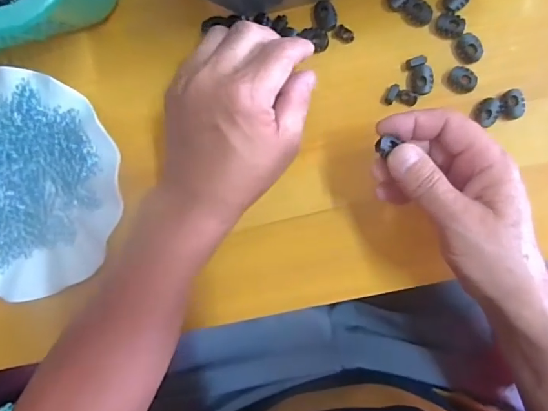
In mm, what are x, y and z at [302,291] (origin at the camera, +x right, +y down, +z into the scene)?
(28, 77, 422)

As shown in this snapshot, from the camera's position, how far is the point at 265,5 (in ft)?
1.24

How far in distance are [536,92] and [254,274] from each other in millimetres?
273

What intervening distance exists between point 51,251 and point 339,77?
0.923ft

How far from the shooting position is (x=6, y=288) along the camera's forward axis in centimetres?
43.3

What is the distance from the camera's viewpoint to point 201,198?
0.30 m

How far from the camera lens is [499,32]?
0.34 m

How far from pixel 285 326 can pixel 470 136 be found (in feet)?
0.90

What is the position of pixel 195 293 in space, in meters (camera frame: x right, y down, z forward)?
(-0.060, 0.072, 0.397)

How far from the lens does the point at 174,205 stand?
0.32 metres

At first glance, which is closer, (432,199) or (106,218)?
(432,199)

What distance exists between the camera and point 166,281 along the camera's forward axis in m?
0.32

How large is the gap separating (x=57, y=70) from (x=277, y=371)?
0.33m

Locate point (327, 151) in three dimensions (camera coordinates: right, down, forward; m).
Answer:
(0.044, -0.043, 0.369)

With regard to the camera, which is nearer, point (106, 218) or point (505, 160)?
point (505, 160)

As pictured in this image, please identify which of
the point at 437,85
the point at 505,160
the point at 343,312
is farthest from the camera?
the point at 343,312

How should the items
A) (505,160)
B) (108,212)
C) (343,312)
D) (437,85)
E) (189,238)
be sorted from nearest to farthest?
(505,160) → (189,238) → (437,85) → (108,212) → (343,312)

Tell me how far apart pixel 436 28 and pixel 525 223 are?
17.4 centimetres

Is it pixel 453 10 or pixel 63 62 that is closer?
pixel 453 10

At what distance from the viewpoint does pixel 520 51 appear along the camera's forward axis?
33.2cm

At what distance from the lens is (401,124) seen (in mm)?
284

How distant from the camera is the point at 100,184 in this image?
40.9cm

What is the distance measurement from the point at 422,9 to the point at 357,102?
0.09 metres
